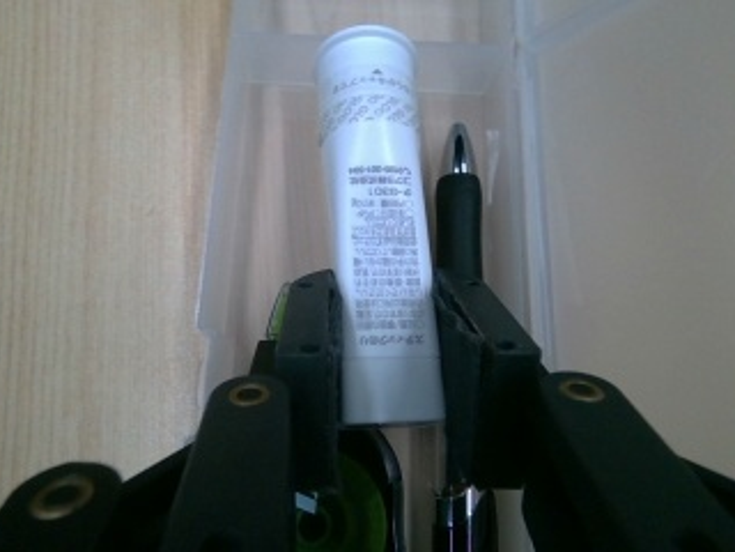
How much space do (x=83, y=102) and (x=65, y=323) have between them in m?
0.062

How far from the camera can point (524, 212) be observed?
0.135m

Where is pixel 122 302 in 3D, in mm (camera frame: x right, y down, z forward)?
(-62, 7, 123)

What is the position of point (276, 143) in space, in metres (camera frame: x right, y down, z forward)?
(-0.025, -0.036, 0.136)

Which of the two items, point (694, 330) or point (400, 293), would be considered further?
point (694, 330)

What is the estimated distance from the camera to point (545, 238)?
13.5 cm

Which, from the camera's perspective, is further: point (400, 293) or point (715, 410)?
point (715, 410)

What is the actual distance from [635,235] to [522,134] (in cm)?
4.1

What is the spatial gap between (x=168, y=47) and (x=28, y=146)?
0.048 meters

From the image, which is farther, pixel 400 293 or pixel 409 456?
pixel 409 456

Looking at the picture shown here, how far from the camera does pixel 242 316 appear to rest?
0.408 ft

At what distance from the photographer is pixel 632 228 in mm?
138

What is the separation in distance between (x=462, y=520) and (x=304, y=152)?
0.097 meters

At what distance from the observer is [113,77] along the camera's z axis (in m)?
0.138

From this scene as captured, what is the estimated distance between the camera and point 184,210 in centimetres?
13.0

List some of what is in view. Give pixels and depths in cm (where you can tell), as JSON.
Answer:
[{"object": "white tube", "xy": [375, 208]}, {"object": "black pen", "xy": [458, 217], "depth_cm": 12.5}, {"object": "clear case", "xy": [235, 208]}]

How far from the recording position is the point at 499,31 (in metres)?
0.150

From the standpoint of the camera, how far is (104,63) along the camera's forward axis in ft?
0.455
